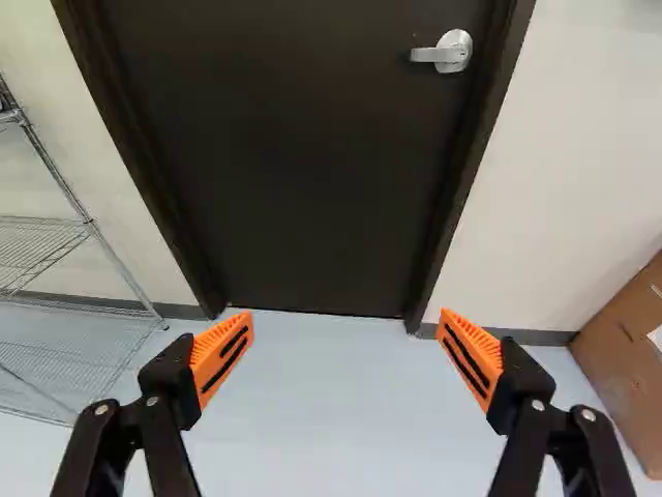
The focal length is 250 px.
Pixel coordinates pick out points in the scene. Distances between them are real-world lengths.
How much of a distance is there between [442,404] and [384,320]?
1.358 ft

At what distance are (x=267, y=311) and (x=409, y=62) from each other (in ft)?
3.659

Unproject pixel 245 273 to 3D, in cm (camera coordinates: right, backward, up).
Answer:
(-41.5, -108.3, -6.0)

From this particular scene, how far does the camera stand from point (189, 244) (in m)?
0.932

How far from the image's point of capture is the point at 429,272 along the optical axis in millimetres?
908

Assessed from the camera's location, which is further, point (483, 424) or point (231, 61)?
point (483, 424)

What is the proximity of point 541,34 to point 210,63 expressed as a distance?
76.1cm

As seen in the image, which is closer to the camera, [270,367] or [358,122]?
[358,122]

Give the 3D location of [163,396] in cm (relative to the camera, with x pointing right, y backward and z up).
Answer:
(-7.5, -10.4, -5.8)

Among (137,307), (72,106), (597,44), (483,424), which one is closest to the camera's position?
(597,44)

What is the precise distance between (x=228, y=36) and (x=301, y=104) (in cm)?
21.9

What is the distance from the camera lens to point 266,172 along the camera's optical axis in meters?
0.786

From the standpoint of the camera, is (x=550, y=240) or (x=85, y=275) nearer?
(x=550, y=240)

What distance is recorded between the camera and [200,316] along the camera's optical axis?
1158 millimetres

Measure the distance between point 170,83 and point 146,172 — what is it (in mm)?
253

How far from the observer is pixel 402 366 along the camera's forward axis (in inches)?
41.41

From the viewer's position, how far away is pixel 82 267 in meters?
1.020

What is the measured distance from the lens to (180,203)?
855 millimetres

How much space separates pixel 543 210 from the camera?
72.8 cm

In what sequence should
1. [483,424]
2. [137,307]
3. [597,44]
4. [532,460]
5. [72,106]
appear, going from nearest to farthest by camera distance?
[532,460]
[597,44]
[72,106]
[483,424]
[137,307]

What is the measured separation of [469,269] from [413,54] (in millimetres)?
682

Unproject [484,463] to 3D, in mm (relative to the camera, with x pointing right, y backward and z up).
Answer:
(480, -803, -674)

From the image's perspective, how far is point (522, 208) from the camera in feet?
2.396
